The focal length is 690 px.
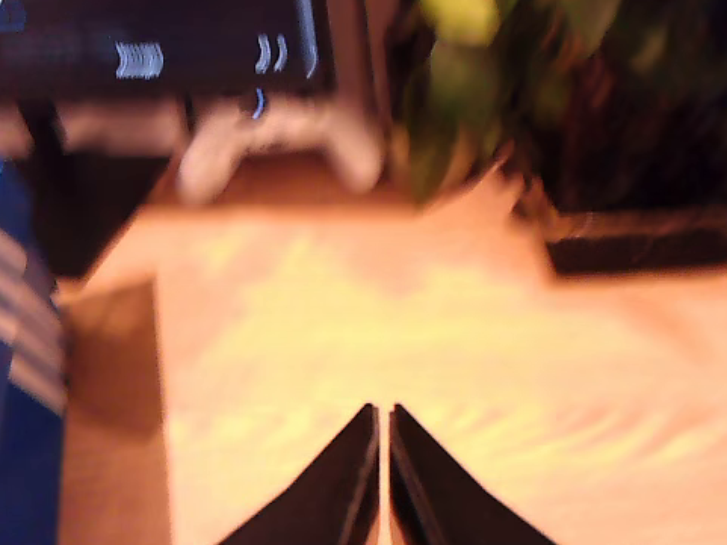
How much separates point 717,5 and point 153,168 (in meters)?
0.432

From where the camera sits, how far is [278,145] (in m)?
0.544

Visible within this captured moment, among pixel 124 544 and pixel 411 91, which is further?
pixel 411 91

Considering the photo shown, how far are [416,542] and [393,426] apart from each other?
2.8 centimetres

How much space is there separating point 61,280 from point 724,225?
0.424 metres

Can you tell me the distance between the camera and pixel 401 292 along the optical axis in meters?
0.429

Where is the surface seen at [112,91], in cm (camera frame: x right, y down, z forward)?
(-15.4, -11.1, 42.5)

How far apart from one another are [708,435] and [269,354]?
0.231 metres

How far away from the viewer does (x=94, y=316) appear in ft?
1.467

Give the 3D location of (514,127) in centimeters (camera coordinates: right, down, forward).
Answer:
(9.0, -8.6, 40.8)

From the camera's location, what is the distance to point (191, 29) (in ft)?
1.287

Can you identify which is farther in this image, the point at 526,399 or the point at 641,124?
the point at 641,124

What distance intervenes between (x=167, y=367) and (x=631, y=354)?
0.850 ft

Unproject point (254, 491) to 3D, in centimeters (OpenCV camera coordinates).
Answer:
(-5.1, 10.4, 32.6)

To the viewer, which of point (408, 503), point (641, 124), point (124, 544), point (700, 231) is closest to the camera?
point (408, 503)

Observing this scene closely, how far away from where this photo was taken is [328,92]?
408 mm

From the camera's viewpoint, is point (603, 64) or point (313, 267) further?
point (313, 267)

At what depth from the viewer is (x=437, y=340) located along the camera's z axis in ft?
1.287

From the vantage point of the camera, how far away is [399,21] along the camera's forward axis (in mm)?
458

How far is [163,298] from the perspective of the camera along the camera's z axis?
45.3cm

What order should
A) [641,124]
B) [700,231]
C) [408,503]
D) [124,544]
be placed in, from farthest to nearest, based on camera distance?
[641,124]
[700,231]
[124,544]
[408,503]

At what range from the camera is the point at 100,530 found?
0.319 meters

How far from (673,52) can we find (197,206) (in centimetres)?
35.1
